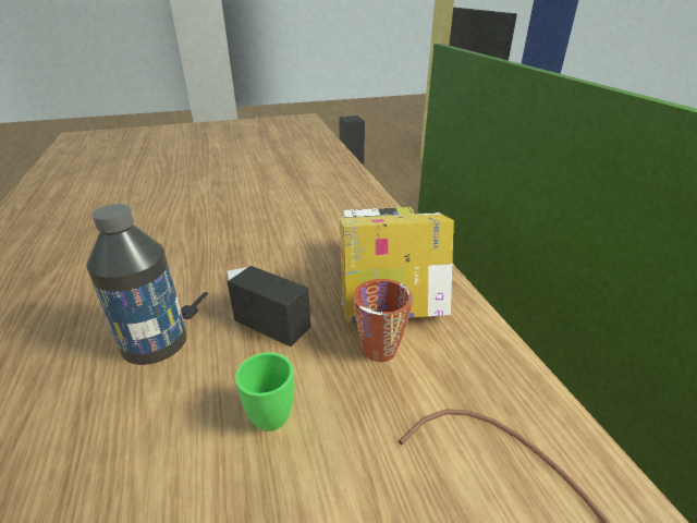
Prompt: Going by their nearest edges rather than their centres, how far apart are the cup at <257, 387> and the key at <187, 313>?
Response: 15.1 centimetres.

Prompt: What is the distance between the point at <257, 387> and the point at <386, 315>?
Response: 12.9 centimetres.

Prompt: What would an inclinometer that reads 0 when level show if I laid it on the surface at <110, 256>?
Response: 57°.

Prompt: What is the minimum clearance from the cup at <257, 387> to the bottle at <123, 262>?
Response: 11.0 centimetres.

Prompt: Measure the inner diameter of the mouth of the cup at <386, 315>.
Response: 4.8 centimetres.

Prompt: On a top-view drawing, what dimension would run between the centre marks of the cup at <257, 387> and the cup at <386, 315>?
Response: 12.9 centimetres.

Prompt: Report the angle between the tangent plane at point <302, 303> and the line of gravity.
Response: 0°.

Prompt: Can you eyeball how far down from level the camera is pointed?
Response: 33°.

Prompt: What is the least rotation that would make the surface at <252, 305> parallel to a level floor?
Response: 90°.

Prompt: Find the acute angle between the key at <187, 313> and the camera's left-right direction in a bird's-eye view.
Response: 72°.

